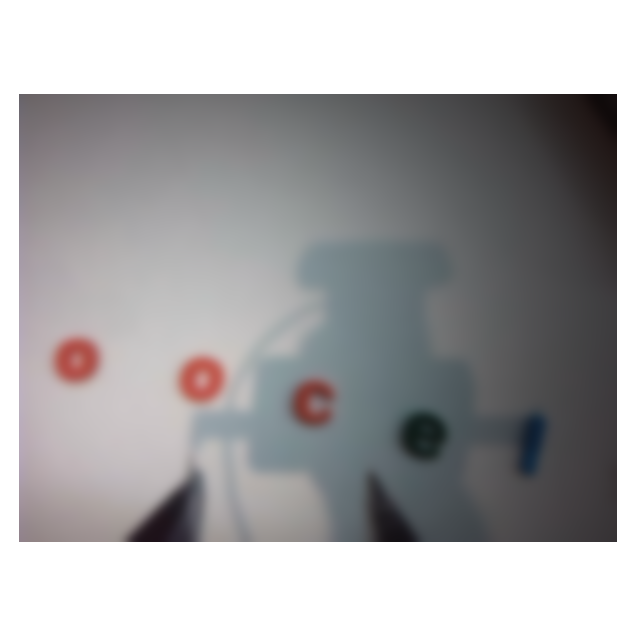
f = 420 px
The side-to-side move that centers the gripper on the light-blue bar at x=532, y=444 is 11.9cm right.
